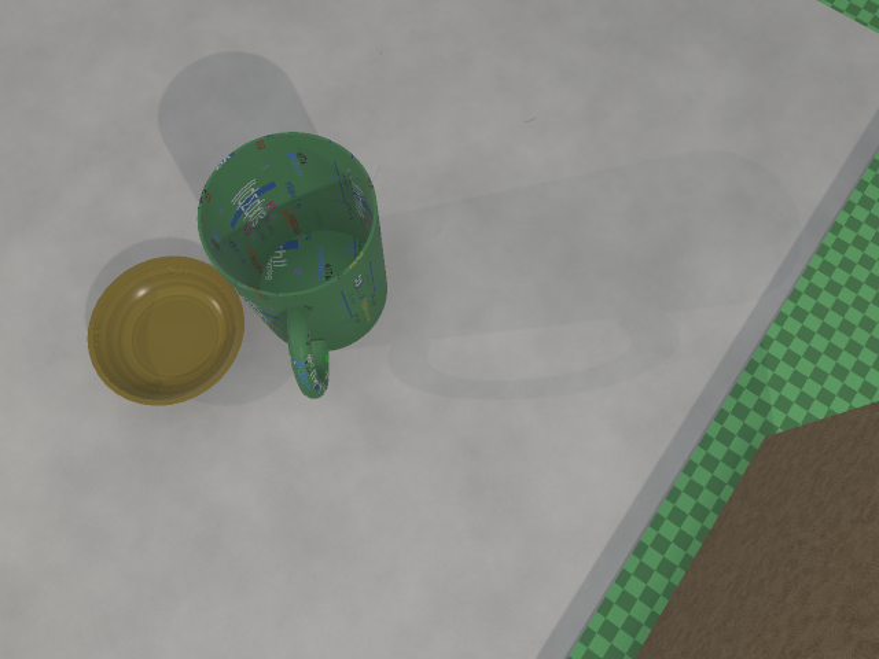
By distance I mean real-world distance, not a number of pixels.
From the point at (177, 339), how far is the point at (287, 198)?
10 cm
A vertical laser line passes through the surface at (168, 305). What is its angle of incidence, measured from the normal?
1 deg
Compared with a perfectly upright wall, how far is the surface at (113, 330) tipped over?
47 deg
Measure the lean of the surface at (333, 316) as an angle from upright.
1 deg
